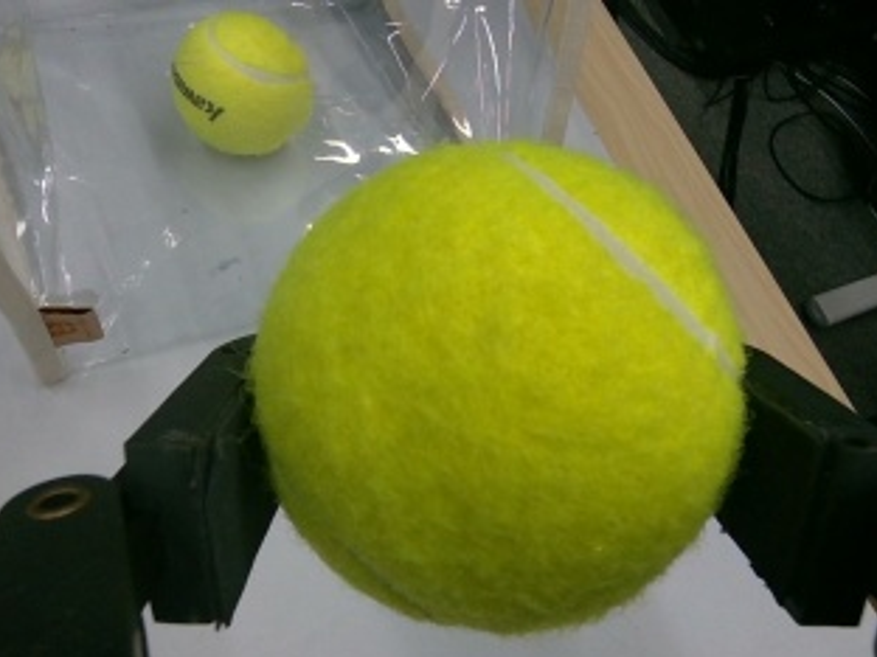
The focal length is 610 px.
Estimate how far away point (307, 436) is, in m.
0.070
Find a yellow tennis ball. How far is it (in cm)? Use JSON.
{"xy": [498, 380], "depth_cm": 6.2}
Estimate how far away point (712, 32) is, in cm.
143.4
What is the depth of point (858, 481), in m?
0.068
